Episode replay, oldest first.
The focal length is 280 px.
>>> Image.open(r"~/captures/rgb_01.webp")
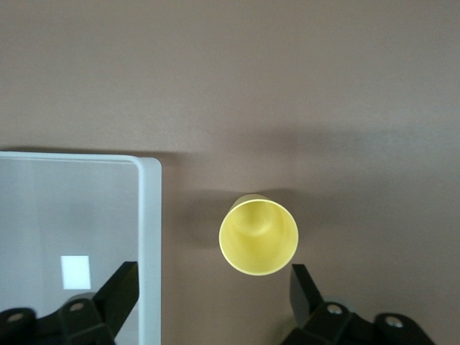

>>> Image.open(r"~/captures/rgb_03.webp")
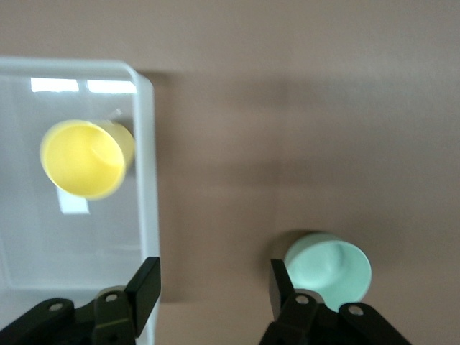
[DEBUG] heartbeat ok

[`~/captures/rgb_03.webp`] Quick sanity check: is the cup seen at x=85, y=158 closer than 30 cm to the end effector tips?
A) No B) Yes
B
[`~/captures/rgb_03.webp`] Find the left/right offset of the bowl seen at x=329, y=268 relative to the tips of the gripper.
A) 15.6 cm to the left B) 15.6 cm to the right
B
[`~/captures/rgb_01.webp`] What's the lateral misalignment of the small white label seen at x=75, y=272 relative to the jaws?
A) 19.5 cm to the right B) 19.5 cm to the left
B
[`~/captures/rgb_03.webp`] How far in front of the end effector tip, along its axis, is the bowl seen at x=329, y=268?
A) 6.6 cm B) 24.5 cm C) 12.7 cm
B
